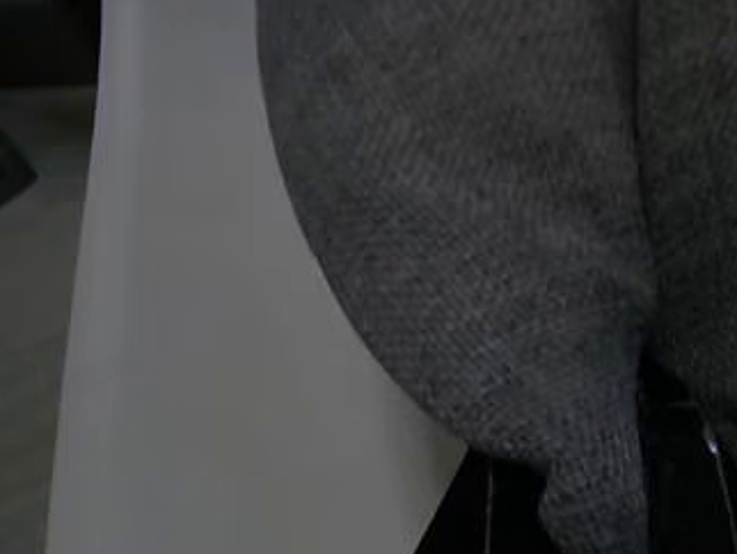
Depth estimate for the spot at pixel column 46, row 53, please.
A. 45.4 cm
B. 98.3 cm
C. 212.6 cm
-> B. 98.3 cm
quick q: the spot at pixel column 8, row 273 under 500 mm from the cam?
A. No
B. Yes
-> A. No
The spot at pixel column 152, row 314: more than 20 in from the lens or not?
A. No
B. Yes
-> A. No
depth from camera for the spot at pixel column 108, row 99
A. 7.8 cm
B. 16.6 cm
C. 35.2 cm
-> C. 35.2 cm
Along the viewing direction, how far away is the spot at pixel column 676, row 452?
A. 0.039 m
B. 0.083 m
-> B. 0.083 m
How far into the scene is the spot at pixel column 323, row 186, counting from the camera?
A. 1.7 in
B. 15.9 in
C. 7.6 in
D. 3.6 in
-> D. 3.6 in
